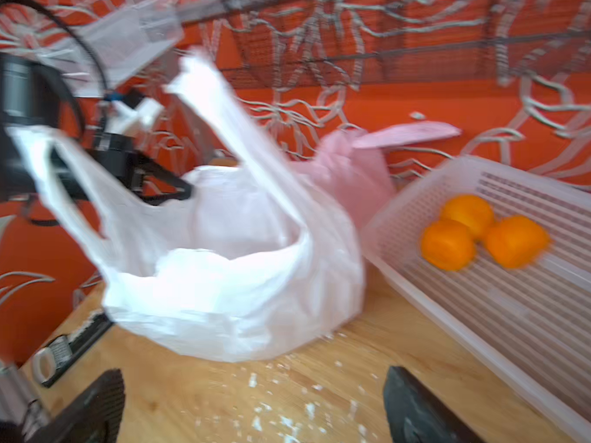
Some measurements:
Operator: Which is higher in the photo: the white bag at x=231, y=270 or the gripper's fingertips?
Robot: The white bag at x=231, y=270.
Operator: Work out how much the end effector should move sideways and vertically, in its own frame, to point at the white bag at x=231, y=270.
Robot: 2.3 cm left; 5.9 cm down.
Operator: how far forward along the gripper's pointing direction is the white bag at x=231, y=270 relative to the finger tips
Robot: 13.9 cm forward.
